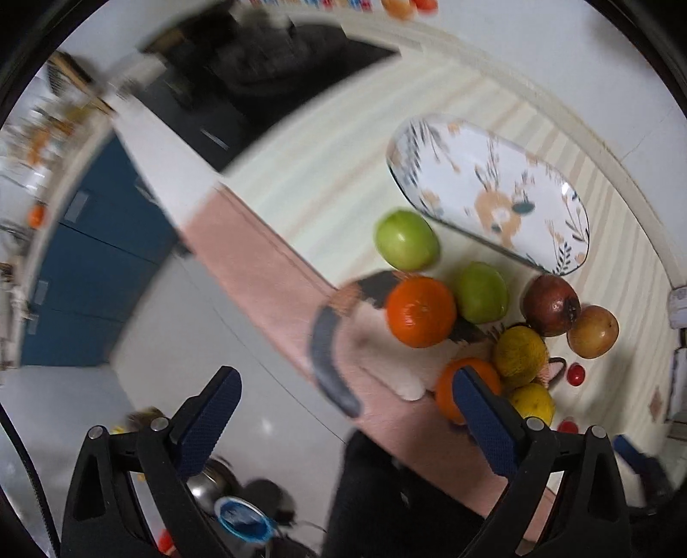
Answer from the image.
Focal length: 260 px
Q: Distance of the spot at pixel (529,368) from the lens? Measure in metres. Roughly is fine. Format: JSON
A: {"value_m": 0.19}
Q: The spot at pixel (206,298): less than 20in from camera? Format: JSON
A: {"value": false}
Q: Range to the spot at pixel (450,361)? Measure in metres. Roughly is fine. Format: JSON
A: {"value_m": 0.23}
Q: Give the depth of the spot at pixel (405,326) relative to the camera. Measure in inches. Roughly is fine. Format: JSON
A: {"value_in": 8}
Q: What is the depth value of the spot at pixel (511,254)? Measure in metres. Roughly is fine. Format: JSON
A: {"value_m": 0.24}
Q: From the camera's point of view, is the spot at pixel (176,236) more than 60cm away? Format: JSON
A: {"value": true}
